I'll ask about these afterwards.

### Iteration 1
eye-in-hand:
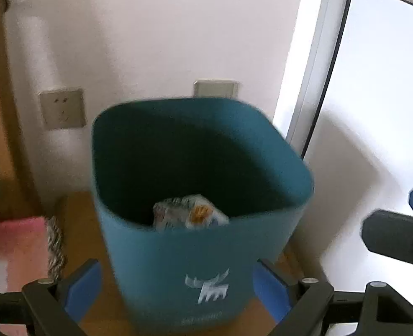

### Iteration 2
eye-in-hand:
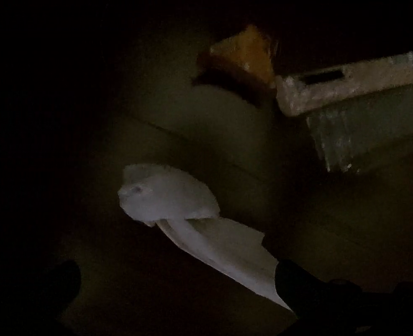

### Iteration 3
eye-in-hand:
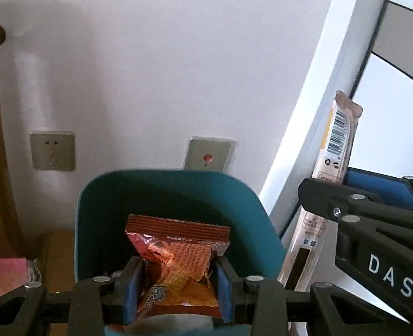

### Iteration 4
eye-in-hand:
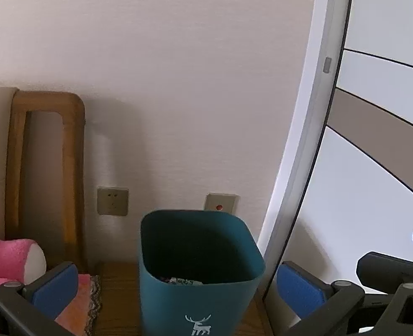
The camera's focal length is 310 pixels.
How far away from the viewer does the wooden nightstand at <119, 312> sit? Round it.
I'd say 69 cm.
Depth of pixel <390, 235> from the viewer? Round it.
About 47 cm from the camera.
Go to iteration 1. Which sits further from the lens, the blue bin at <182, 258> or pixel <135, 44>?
The farther one is pixel <135, 44>.
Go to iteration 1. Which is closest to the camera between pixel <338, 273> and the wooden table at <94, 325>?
The wooden table at <94, 325>, by the look of it.
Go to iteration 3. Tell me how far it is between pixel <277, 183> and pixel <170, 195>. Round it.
About 28 cm.
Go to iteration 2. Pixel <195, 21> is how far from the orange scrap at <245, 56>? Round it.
It comes to 5 cm.
